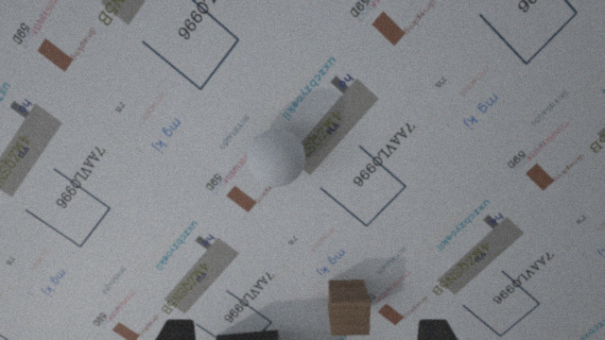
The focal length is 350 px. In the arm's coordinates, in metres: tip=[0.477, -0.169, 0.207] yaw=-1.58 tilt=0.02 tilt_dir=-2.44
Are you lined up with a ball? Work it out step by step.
Ball: at (276, 158)
Where the gripper would land: (302, 170)
Error right in the picture ≈ -0.016 m
Error up in the picture ≈ 0.019 m
Picture right, in the arm's axes = (cos(yaw), sin(yaw)) = (cos(-1.58), sin(-1.58)) = (-0.009, -1.000)
Picture up, in the arm's axes = (-sin(yaw), cos(yaw)) = (1.000, -0.009)
Move = error right × picture right + error up × picture up = -0.016 × (-0.009, -1.000) + 0.019 × (1.000, -0.009) = (0.019, 0.016) m
Target = tip + move = (0.477, -0.169) + (0.019, 0.016) = (0.496, -0.153) m
Distance to move = √(0.019² + 0.016²) = 0.025 m
Lined up (within 0.02 m)? 0.025 ≥ 0.02, so no
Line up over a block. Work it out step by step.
Block: at (349, 307)
Where the gripper would land: (302, 170)
Error right in the picture ≈ 0.034 m
Error up in the picture ≈ -0.099 m
Picture right, in the arm's axes = (cos(yaw), sin(yaw)) = (cos(-1.58), sin(-1.58)) = (-0.009, -1.000)
Picture up, in the arm's axes = (-sin(yaw), cos(yaw)) = (1.000, -0.009)
Move = error right × picture right + error up × picture up = 0.034 × (-0.009, -1.000) + (-0.099) × (1.000, -0.009) = (-0.099, -0.033) m
Target = tip + move = (0.477, -0.169) + (-0.099, -0.033) = (0.378, -0.202) m
Distance to move = √((-0.099)² + (-0.033)²) = 0.104 m
Lined up already (within 0.02 m)? 0.104 ≥ 0.02, so no
